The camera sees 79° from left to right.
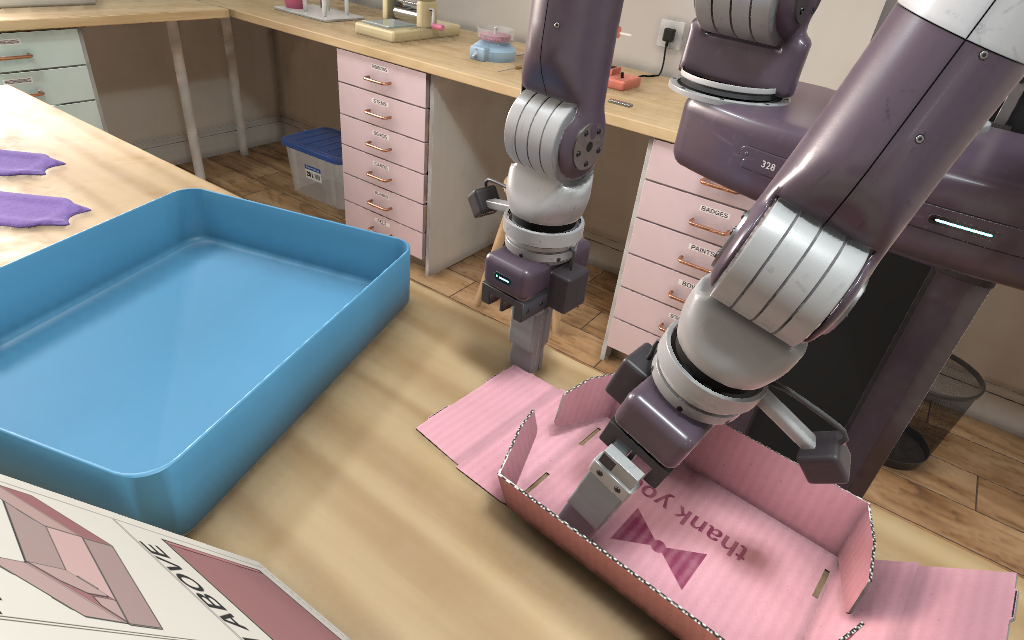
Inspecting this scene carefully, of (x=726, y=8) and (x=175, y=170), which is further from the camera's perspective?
(x=175, y=170)

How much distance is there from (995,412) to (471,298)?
1.734 m

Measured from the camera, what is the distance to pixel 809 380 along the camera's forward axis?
2.948 ft

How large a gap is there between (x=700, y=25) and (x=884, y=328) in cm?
45.9

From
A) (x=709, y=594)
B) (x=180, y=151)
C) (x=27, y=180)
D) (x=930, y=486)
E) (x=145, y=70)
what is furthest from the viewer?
(x=180, y=151)

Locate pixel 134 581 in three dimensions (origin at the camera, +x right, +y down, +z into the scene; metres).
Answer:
(-0.142, 0.098, 0.232)

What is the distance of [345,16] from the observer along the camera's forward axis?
7.815 feet

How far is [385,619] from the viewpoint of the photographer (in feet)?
1.278

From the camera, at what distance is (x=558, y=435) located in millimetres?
540

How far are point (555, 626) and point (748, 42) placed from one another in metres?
0.587

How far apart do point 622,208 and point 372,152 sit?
968mm

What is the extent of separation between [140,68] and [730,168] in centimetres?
296.2

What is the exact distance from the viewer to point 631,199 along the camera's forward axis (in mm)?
2369

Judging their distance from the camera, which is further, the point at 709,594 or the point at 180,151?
the point at 180,151

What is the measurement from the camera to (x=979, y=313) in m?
1.856

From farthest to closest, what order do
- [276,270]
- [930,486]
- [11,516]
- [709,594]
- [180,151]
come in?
[180,151] > [930,486] > [276,270] > [709,594] > [11,516]

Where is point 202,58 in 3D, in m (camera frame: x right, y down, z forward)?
(-1.467, -1.240, 2.924)

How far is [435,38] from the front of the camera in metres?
2.257

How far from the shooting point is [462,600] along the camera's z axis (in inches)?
15.96

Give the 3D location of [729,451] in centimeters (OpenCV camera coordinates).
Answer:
(17.6, 10.7, 50.0)

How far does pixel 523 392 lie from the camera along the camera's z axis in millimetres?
583

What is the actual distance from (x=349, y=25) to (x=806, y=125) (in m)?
2.141
